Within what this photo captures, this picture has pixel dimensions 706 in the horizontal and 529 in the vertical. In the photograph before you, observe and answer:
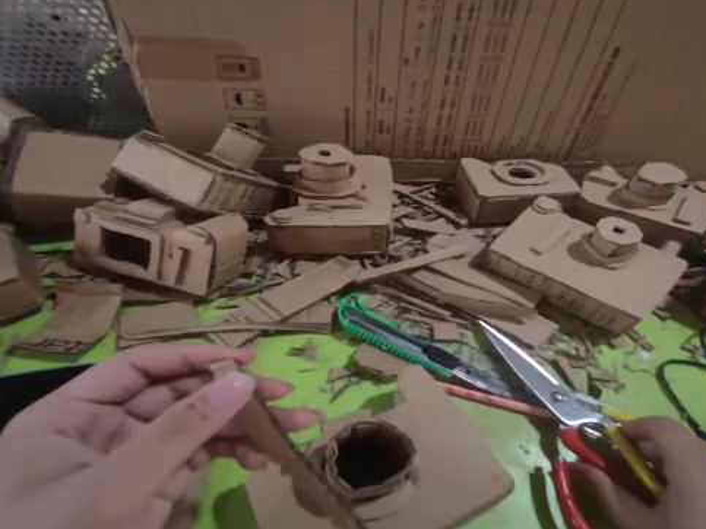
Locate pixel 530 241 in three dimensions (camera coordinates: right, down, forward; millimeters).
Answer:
(165, -29, 422)

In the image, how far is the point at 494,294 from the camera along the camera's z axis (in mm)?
419

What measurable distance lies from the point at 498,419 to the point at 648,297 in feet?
0.60

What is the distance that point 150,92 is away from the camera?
0.48 meters

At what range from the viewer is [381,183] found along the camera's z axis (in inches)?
18.57

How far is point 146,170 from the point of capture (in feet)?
1.37

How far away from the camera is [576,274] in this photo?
393mm

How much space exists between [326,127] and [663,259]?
0.37 meters

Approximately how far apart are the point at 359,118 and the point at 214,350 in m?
0.38

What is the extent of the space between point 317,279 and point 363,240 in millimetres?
63

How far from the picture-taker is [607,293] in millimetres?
379

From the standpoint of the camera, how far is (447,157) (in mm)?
530

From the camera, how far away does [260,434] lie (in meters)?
0.21

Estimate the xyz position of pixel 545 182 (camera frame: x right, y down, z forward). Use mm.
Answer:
(205, -115, 477)

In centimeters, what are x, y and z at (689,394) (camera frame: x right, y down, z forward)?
(27.7, 14.1, 36.9)

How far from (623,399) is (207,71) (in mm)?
528

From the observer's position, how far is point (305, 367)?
0.39 metres

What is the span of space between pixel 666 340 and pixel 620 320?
7.3 centimetres
